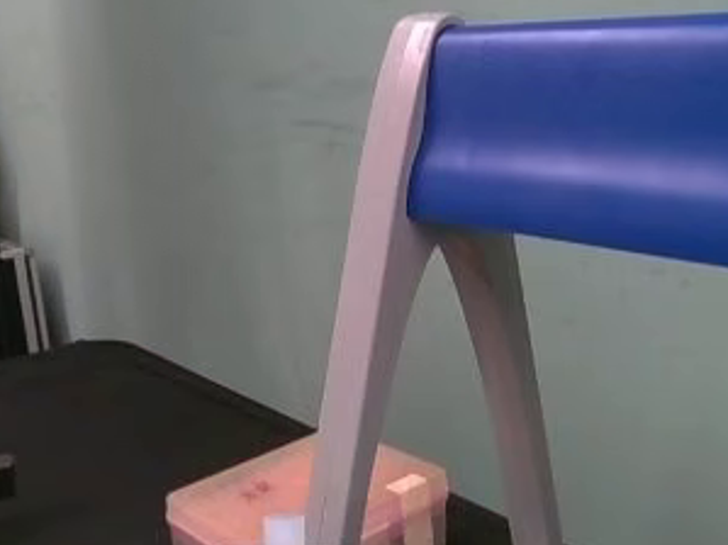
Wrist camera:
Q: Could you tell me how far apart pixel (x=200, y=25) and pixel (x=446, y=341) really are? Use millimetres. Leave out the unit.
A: 510
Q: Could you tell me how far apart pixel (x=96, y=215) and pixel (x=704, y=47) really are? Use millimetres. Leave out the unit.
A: 1367
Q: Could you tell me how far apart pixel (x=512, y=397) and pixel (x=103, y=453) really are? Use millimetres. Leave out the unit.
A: 336
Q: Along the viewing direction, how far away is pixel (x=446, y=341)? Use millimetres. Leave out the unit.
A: 966
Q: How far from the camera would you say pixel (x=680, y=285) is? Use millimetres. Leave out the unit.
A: 762
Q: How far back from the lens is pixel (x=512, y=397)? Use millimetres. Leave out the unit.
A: 422
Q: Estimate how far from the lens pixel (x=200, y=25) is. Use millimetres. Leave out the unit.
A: 1168
